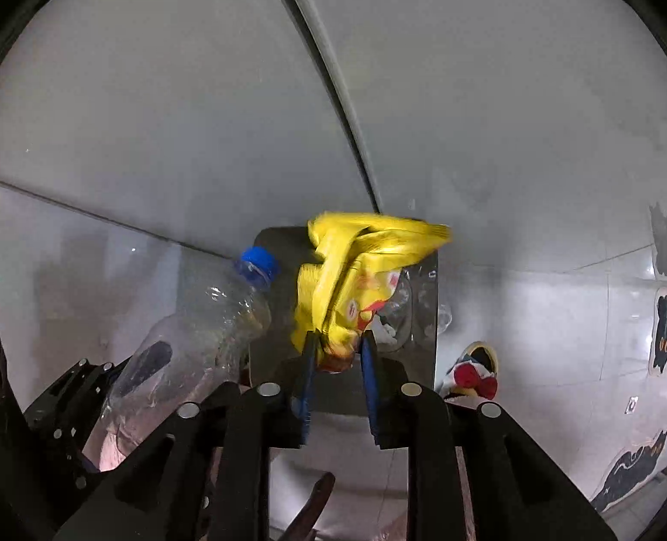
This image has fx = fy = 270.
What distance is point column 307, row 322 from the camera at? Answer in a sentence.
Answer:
The distance between the lens and point column 307, row 322 is 5.0 in.
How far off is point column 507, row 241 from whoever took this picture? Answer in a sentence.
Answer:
Point column 507, row 241 lies at roughly 9.3 in from the camera.
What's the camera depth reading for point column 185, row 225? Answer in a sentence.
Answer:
The scene depth at point column 185, row 225 is 11.4 in.
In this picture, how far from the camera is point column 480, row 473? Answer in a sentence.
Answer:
The camera's distance to point column 480, row 473 comes out to 1.6 in.
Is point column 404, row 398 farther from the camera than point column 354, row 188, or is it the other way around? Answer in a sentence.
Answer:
Comparing point column 404, row 398 with point column 354, row 188, the object at greater depth is point column 354, row 188.
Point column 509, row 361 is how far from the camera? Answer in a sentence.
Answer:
The distance between the lens and point column 509, row 361 is 17.9 in.
